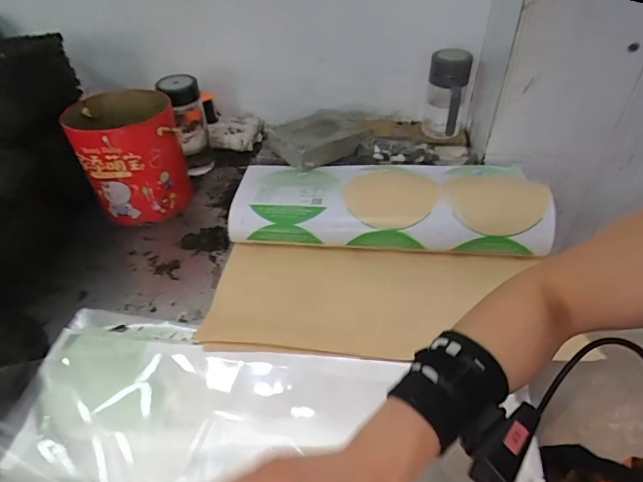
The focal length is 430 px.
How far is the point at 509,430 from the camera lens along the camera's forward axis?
32.6cm

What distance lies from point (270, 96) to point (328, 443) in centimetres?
84.5

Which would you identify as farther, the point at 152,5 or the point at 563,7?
the point at 152,5

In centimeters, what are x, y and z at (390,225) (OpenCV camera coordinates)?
(11.0, -2.4, 69.3)

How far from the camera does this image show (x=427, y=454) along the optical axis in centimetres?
31.1

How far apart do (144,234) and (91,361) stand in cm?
28.9

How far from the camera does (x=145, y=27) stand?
93.1 centimetres

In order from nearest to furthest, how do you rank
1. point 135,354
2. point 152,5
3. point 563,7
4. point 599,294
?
point 599,294
point 135,354
point 563,7
point 152,5

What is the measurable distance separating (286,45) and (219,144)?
0.841 ft

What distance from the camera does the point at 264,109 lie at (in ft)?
3.832

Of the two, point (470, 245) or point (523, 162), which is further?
point (523, 162)

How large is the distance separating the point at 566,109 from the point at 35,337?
0.920 meters

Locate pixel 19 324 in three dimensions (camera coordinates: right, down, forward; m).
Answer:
(-0.409, 0.113, 0.587)

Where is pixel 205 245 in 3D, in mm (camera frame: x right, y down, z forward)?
(-197, 7, 736)

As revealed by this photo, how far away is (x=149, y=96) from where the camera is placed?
77.3 cm

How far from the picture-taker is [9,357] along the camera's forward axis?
539 mm

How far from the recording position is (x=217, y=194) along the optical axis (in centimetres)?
85.0

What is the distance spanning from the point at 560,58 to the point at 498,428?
630 mm

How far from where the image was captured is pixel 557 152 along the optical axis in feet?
2.575

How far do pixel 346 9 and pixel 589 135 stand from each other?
50.8cm

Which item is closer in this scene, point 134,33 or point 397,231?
point 397,231

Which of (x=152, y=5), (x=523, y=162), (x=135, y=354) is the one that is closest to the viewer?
(x=135, y=354)

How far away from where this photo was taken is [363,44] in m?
0.737
